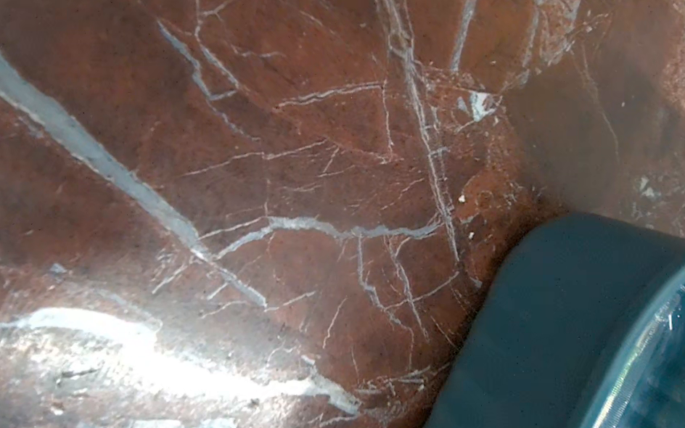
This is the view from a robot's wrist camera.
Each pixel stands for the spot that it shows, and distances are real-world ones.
If I drew a straight line from the point at 6,74 to the point at 118,381, how long would it be? Roughly is fine. 8 cm
Tell me the distance from the viewpoint to the point at 137,297. Roughly is fine. 14 cm
Which is farther from the spot the photo was taken from, the point at 6,74 or the point at 567,281? The point at 567,281
the depth at the point at 118,381? Roughly is fine. 15 cm
Compute the norm of the vector from the point at 567,281 to the point at 273,339. Roughly is fine. 10 cm
Between the point at 452,269 and the point at 137,297, what's the distance? Roughly is fine. 11 cm
Tell me the distance from the viewpoint to the point at 340,378. Roughly is fine. 18 cm
Looking at this photo, what's the depth of the point at 452,269? Roughly is fine. 19 cm
